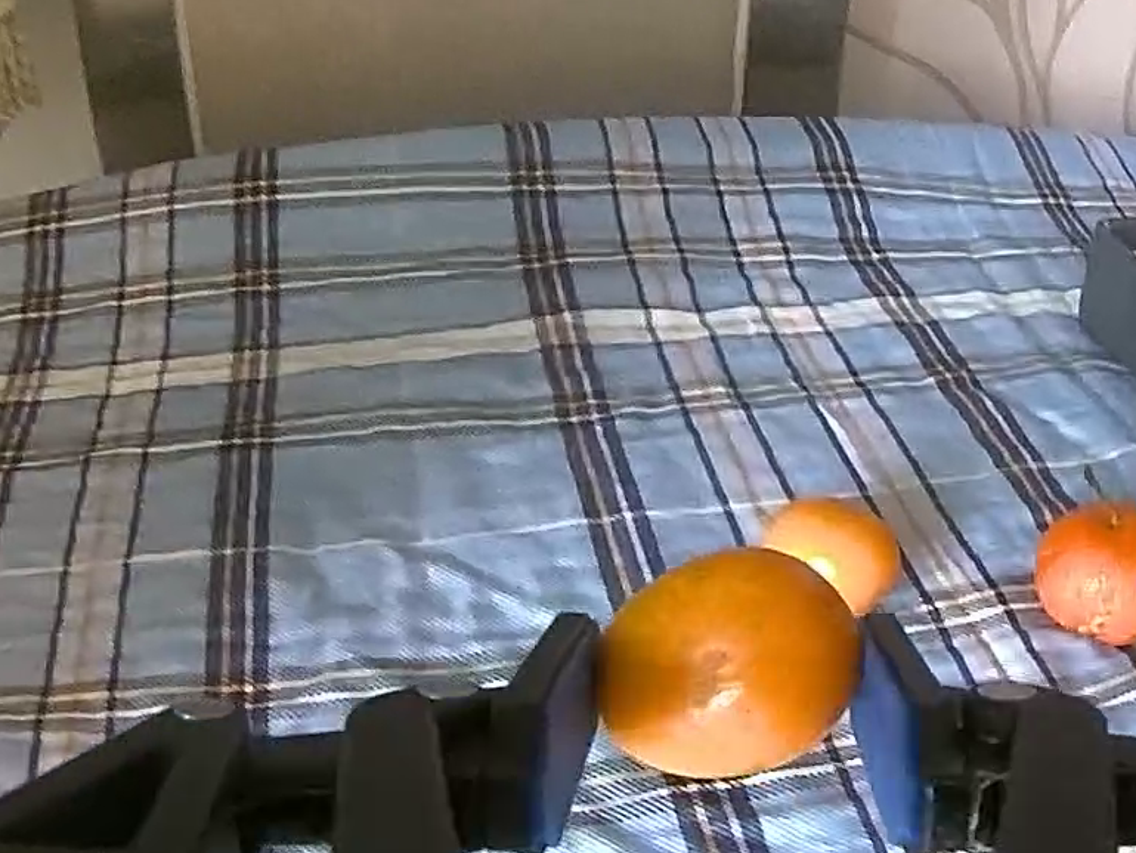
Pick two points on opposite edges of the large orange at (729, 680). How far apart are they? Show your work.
Actual span ≈ 3.0 cm
Edges: (729, 549), (729, 779)
Span in pixels = 779 - 549 = 230 px
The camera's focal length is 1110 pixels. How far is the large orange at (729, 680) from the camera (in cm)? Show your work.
Distance from the camera = focal length × actual span / span in pixels = 1110 × 3.0 / 230 = 14.5 cm
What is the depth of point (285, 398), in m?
0.334
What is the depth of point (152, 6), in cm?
45.5
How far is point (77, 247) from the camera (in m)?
0.360
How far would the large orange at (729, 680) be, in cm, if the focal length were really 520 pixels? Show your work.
Distance from the camera = focal length × actual span / span in pixels = 520 × 3.0 / 230 = 6.8 cm
